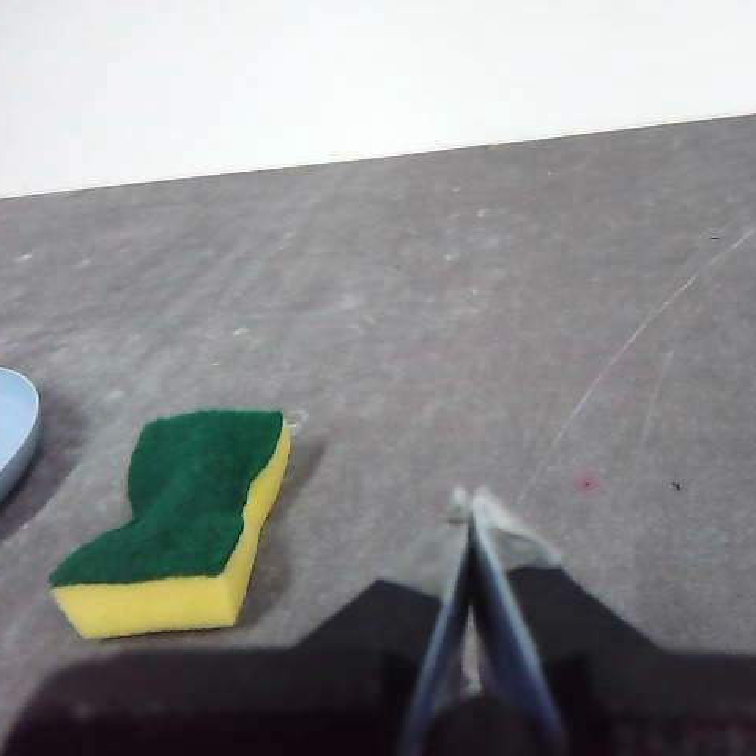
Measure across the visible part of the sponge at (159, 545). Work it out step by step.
Physical size: about 10.0 cm
Edges: (131, 634), (203, 412)
Size in pixels = sqrt((203 - 131)^2 + (634 - 412)^2) = 233 px
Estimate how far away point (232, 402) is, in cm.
39.9
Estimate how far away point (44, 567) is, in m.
0.31
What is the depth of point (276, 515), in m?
0.32
